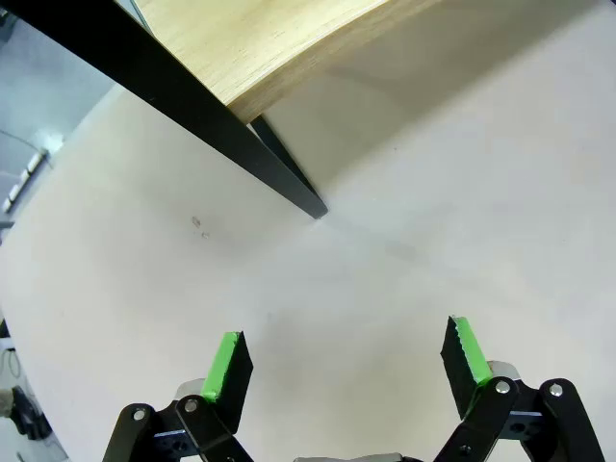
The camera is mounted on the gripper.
Q1. How much distance separates the camera from the spot at x=319, y=174?
A: 24.8 centimetres B: 38.2 centimetres
A1. A

Q2. Using depth, how far is the spot at x=319, y=174 from the spot at x=320, y=125?
A: 2.7 centimetres B: 3.8 centimetres
A2. B

Q3. Please report the distance between the lens and the spot at x=320, y=125.
A: 8.2 centimetres B: 14.4 centimetres C: 25.1 centimetres
A3. C

Q4. For this photo, is the spot at x=514, y=344 or the spot at x=471, y=353 closer to the camera?
A: the spot at x=471, y=353 B: the spot at x=514, y=344
A4. A

Q5. Which one's nearer, the spot at x=590, y=342 or the spot at x=507, y=60?
A: the spot at x=507, y=60 B: the spot at x=590, y=342
A5. B

